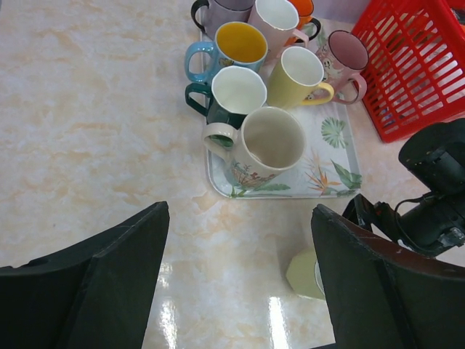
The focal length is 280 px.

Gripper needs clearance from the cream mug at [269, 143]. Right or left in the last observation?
Left.
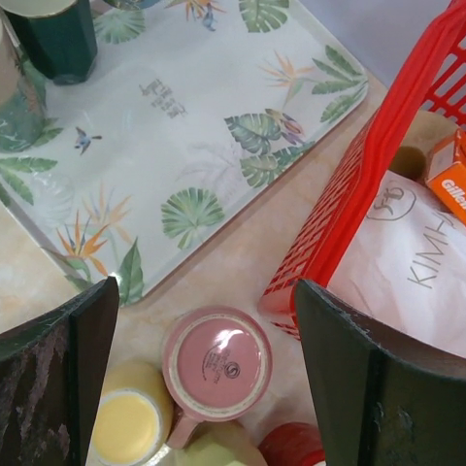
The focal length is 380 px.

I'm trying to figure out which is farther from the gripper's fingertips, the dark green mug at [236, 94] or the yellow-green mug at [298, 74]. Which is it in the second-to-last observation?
The yellow-green mug.
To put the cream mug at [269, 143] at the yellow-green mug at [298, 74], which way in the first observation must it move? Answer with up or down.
Up.
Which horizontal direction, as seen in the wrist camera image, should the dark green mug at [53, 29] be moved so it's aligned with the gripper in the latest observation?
Right.
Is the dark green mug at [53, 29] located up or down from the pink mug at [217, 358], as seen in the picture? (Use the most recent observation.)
Up.
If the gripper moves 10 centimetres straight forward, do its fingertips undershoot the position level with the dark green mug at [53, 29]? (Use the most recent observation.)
Yes.
